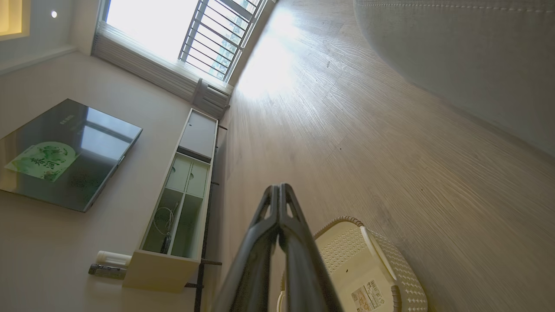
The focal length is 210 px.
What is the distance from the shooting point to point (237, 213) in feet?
4.817

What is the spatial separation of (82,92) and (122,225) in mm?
1833

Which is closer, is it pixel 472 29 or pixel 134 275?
pixel 472 29

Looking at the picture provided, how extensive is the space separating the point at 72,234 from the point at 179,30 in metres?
3.342

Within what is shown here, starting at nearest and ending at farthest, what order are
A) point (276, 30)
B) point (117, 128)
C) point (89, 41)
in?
point (117, 128), point (276, 30), point (89, 41)

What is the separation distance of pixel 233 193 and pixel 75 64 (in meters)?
2.891

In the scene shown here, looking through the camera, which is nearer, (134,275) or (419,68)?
(419,68)

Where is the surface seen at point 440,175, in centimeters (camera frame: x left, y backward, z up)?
(-36.2, -46.8, -4.3)

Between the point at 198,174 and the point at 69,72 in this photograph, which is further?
the point at 69,72

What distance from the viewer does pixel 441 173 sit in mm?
468

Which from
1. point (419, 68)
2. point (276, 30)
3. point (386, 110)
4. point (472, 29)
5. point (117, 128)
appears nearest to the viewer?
point (472, 29)

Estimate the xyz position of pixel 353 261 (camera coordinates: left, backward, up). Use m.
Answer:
(-0.181, -0.506, -0.251)

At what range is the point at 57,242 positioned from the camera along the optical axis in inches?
49.89

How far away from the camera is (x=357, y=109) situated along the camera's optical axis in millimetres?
788

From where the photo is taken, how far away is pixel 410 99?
0.603 metres

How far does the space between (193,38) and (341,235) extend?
3993 mm

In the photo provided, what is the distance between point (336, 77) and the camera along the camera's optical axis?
98.9 cm

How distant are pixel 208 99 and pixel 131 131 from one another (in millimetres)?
1404

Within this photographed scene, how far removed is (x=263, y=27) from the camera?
3.330 meters

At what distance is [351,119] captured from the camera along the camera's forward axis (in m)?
0.791

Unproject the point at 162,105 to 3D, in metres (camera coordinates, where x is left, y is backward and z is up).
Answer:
(1.591, -2.989, 0.708)

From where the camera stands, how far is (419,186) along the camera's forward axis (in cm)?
50.1

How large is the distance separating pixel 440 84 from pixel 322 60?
0.984 m
